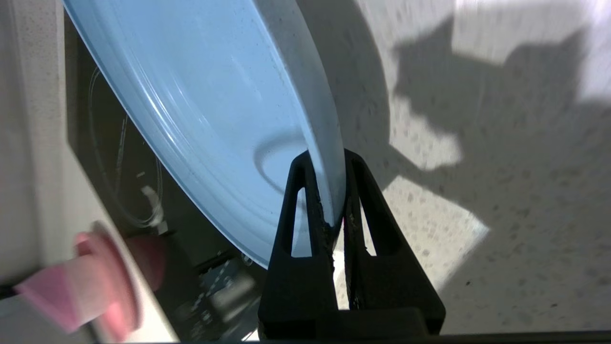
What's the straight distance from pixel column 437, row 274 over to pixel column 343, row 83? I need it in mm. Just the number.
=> 116
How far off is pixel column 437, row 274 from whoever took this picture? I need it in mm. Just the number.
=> 164
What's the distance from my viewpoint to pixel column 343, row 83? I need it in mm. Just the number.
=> 177
